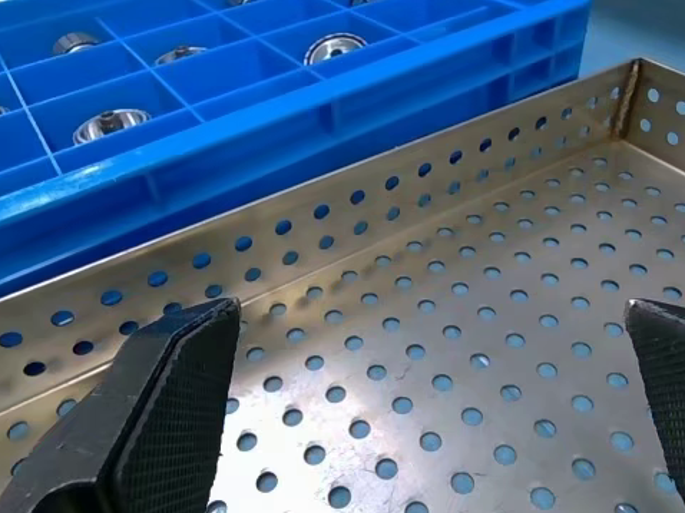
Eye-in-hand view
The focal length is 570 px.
Between the spot at pixel (553, 181) and the spot at pixel (232, 255), the one lying at greater depth is the spot at pixel (553, 181).
Given the spot at pixel (171, 169) and the spot at pixel (543, 198), the farther one from the lens is the spot at pixel (543, 198).
From the viewpoint of this photo, the spot at pixel (351, 420) is 6.8 in away.
The vector from the spot at pixel (497, 3) to the spot at pixel (553, 181) has a length of 4.3 in.
